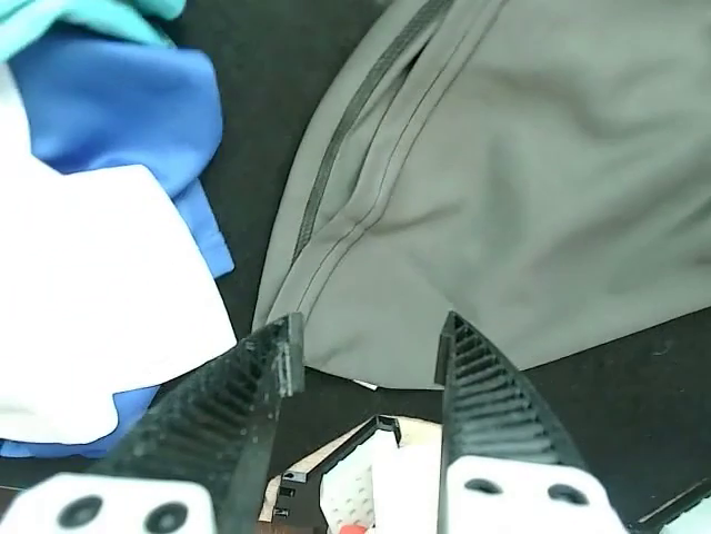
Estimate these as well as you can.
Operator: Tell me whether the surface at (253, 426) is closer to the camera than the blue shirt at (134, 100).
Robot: yes
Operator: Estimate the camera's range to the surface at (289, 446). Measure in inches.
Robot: 11.0 inches
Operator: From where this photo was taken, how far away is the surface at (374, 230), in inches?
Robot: 9.2 inches
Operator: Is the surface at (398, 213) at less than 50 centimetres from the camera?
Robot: yes
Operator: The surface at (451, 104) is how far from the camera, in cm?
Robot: 21.4 centimetres
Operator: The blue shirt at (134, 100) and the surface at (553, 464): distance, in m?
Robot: 0.187 metres
